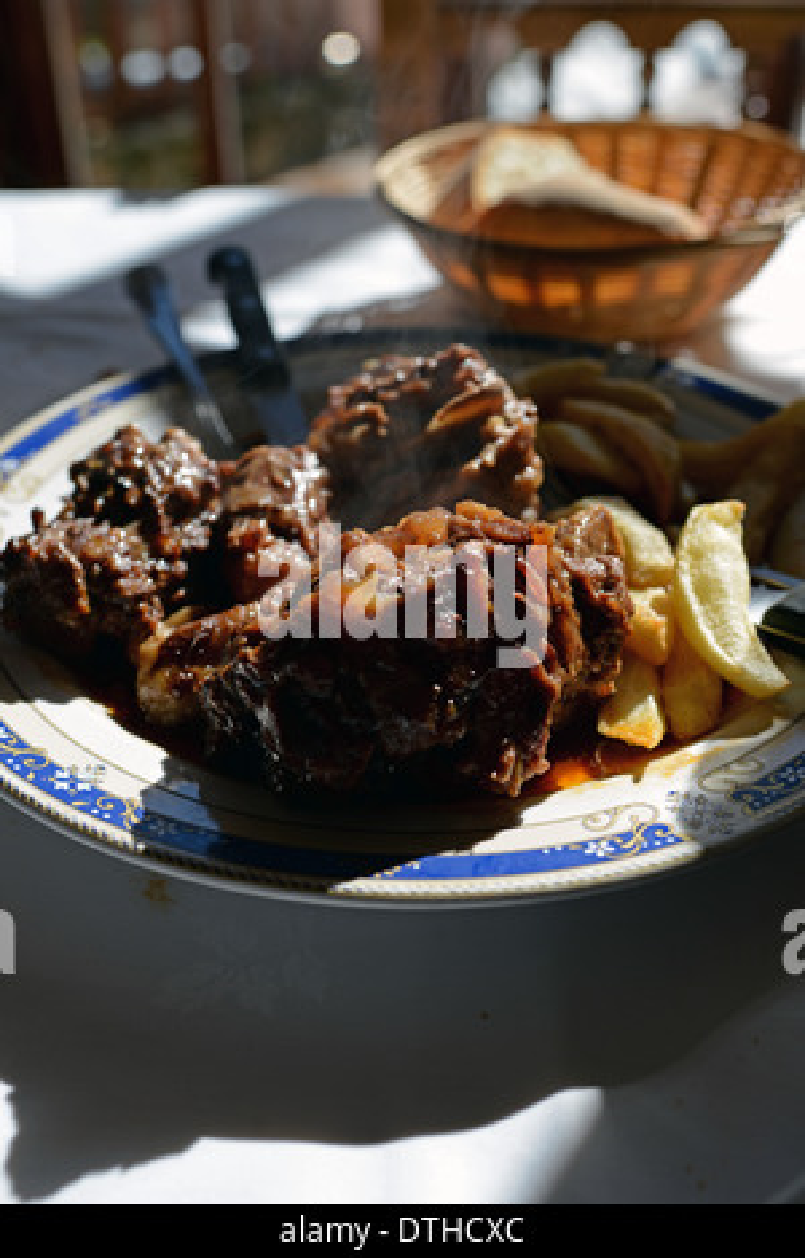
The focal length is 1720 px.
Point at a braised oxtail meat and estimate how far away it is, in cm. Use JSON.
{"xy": [422, 658], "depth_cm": 41.8}
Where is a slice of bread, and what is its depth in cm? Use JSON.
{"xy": [564, 197], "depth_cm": 64.8}
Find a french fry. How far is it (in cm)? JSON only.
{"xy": [634, 449], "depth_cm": 52.5}
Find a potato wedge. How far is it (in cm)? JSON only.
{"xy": [723, 599], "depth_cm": 46.2}
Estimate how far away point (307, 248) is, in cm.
77.5
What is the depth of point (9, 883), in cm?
42.9
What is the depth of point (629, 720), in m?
0.451
